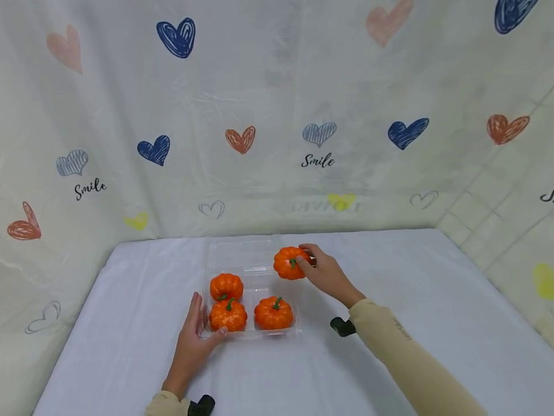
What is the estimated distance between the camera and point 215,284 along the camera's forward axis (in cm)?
61.4

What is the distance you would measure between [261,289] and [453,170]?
0.607 m

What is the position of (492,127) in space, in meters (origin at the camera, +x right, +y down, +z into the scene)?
(0.488, -0.207, 0.709)

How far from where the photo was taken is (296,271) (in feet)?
1.930

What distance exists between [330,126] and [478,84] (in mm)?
304

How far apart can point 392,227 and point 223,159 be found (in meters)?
0.595

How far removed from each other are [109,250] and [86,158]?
1.112 ft

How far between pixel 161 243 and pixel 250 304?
0.360 metres

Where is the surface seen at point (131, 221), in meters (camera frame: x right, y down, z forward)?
(-0.423, 0.043, 0.738)

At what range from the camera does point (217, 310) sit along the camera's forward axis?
578mm

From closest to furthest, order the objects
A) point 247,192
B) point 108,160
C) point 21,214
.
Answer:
point 21,214 < point 108,160 < point 247,192

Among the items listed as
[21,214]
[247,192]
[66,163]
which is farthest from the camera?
[247,192]

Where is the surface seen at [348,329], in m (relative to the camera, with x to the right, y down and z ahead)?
(0.129, 0.248, 0.524)

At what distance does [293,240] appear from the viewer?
83.3cm

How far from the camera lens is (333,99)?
0.637 m

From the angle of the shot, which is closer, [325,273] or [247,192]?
[325,273]

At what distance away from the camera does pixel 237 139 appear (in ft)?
2.189

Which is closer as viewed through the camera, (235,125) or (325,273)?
(325,273)

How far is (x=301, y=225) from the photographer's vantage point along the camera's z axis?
0.909 m

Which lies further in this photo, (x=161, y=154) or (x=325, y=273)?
(x=161, y=154)

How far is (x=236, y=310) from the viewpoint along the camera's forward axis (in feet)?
1.913

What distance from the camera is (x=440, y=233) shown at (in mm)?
897

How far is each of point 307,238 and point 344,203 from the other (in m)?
0.160
